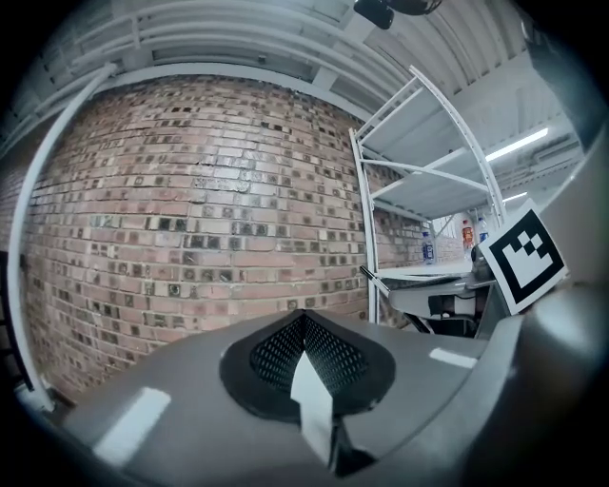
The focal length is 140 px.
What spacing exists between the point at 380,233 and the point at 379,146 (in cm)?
65.7

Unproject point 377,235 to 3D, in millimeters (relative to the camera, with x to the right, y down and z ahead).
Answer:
(457, -37, 852)

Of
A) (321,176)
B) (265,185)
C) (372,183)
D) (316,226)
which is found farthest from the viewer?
(372,183)

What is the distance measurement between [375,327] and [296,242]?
0.548 m

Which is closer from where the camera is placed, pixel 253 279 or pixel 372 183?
pixel 253 279

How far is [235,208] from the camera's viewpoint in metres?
0.536

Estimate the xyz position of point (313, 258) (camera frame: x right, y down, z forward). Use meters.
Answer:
(0.038, 0.076, 0.636)

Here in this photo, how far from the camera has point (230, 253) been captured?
1.649 ft

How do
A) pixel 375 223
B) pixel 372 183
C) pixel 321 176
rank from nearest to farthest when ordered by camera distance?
1. pixel 321 176
2. pixel 375 223
3. pixel 372 183

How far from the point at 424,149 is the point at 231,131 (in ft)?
4.402

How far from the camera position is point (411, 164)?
1.020 m

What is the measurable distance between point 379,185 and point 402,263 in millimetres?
613

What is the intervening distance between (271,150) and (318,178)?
28.0 cm

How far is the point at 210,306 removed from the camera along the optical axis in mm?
439

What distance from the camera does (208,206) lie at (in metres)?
0.494

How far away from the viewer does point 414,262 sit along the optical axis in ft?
3.345

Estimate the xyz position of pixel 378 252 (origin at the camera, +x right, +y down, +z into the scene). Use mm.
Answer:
(453, 70, 831)

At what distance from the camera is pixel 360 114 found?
1.100 m

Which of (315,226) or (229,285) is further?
(315,226)

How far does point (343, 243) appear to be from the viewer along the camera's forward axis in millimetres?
721

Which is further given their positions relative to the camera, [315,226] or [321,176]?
[321,176]

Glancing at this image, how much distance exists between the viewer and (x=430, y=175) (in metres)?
0.506

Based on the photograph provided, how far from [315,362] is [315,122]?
117.7 cm
